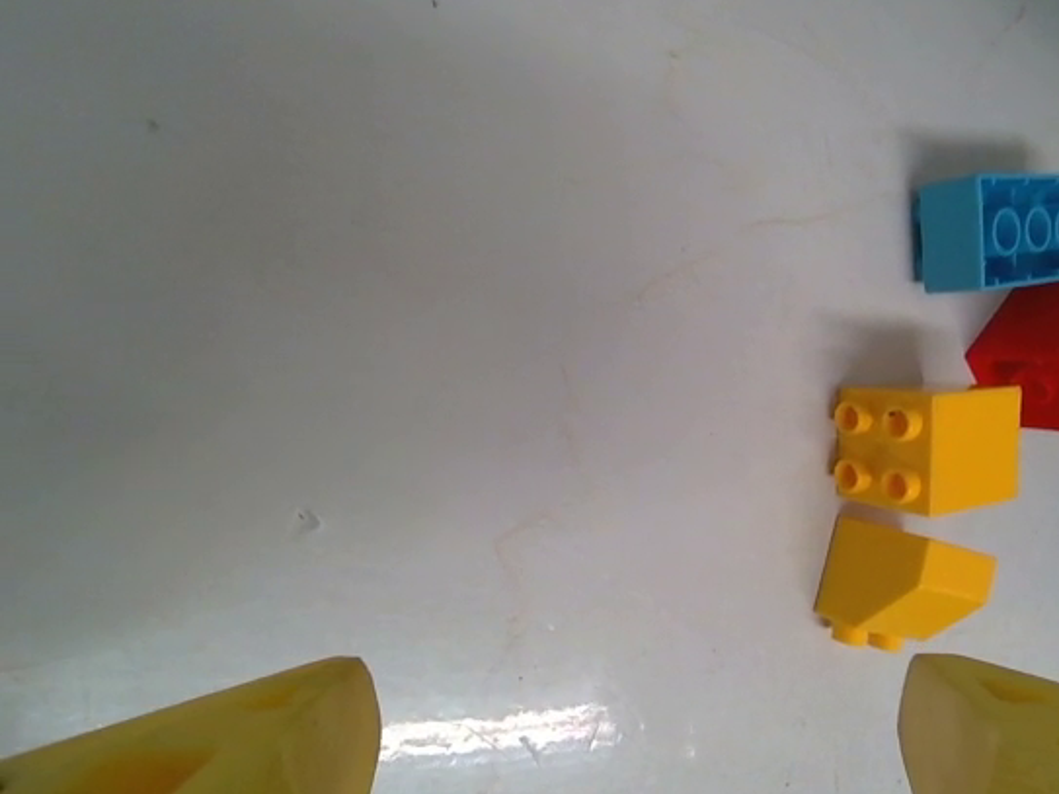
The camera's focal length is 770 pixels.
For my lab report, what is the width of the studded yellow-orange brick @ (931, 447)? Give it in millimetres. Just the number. 31
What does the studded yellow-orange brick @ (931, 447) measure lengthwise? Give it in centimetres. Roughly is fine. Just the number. 5
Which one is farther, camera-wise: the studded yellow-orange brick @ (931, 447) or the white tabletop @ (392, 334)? studded yellow-orange brick
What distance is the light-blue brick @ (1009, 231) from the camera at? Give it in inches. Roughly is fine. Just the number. 9
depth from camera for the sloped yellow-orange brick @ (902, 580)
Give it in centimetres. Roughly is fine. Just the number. 20
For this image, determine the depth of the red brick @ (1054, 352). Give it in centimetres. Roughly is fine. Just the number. 22
